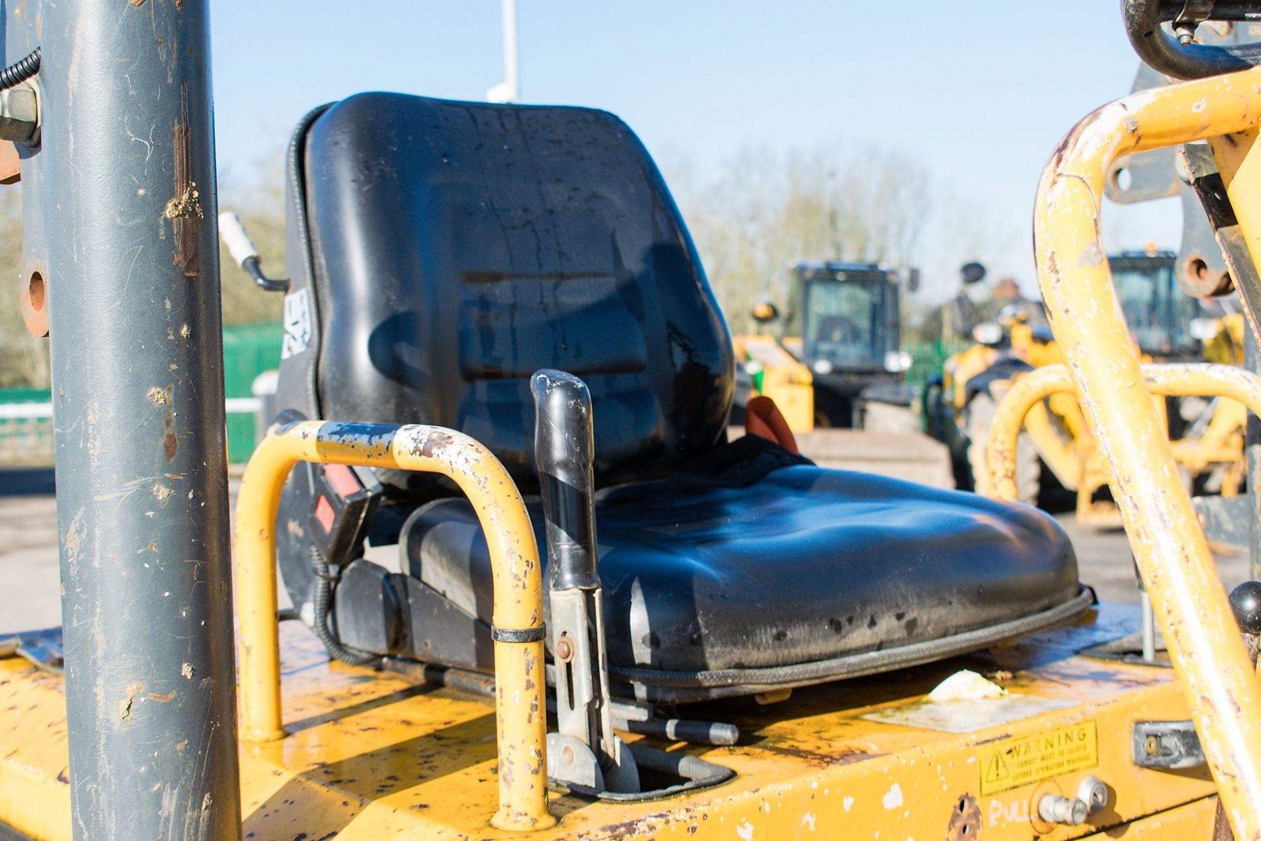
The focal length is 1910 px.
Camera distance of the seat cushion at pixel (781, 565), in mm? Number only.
1375
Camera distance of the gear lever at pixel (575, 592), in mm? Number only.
1213
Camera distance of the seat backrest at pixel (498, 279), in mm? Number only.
1723
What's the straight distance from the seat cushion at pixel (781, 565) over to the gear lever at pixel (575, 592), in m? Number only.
0.216
